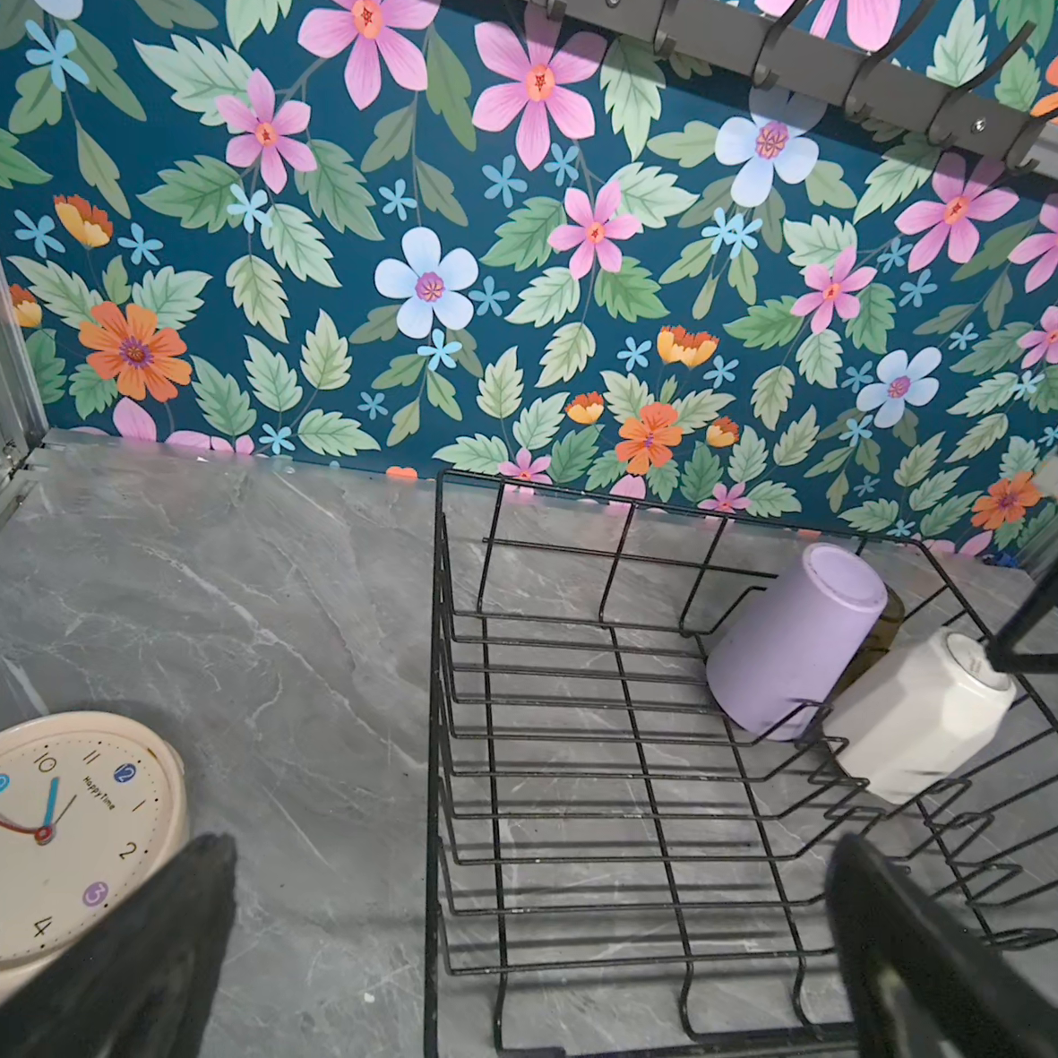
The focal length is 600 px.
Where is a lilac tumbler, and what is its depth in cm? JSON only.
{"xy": [785, 649], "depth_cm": 42.7}
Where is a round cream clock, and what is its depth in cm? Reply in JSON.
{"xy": [26, 839], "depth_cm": 30.1}
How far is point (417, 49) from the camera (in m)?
0.422
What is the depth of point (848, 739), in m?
0.449
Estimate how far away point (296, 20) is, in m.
0.405
